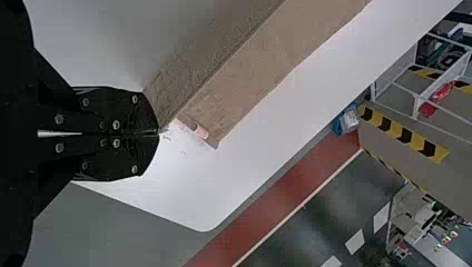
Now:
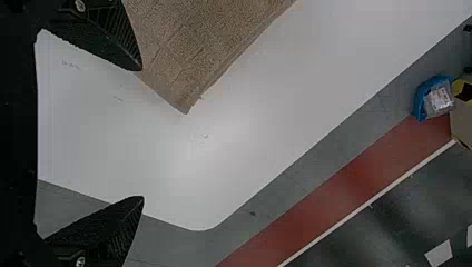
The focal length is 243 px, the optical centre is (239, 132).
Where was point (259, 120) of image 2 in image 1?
[252, 159]
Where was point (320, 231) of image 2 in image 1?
[263, 234]
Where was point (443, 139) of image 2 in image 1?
[354, 149]
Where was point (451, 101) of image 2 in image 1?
[357, 121]
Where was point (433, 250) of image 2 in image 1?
[351, 240]
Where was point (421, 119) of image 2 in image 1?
[339, 134]
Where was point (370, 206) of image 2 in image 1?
[303, 207]
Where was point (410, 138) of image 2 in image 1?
[331, 149]
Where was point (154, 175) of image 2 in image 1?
[189, 197]
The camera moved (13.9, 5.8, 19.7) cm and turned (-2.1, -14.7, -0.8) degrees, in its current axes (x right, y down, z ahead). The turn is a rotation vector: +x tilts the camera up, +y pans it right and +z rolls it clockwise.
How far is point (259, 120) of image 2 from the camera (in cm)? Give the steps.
In image 1: (252, 159)
Lens distortion: small
Corrected for the turn = (252, 159) rotated by (2.1, 14.7, 0.8) degrees = (316, 152)
Parallax in x = 316 − 259 = 57 px
Pixels from centre = 316 − 239 = 77 px
Depth = (focal length × move right − pixels from centre × move ahead) / parallax = (243 × 13.9 − 77 × 19.7) / 57 = (3377.7 − 1516.9) / 57 = 1860.8 / 57 = 32.6 cm
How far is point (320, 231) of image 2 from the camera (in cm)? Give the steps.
In image 1: (263, 234)
Lens distortion: small
Corrected for the turn = (263, 234) rotated by (2.1, 14.7, 0.8) degrees = (327, 230)
Parallax in x = 327 − 320 = 7 px, too small to triangulate
Depth ≈ 257.4 cm
